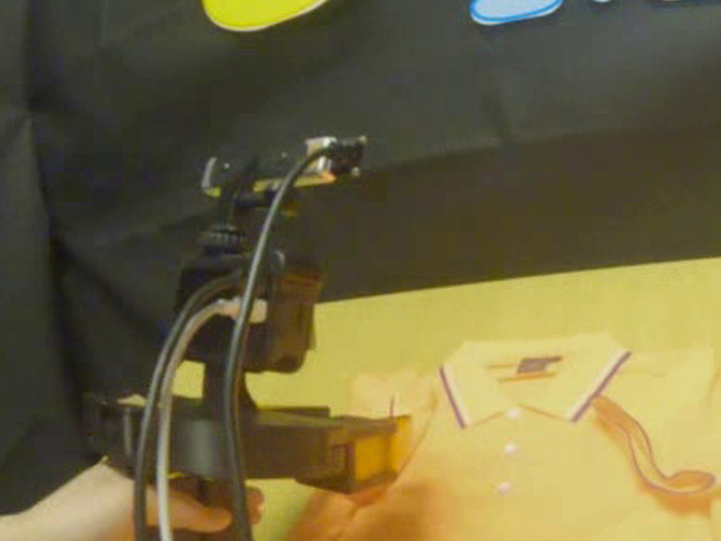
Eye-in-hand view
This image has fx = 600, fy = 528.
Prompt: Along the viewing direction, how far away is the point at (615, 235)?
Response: It's about 656 mm away.

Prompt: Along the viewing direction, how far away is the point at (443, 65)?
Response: It's about 672 mm away.

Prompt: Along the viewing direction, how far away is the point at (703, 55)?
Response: It's about 535 mm away.

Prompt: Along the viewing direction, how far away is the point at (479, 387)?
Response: It's about 501 mm away.

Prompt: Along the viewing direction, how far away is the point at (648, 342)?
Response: It's about 489 mm away.

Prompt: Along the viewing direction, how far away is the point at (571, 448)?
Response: It's about 393 mm away.

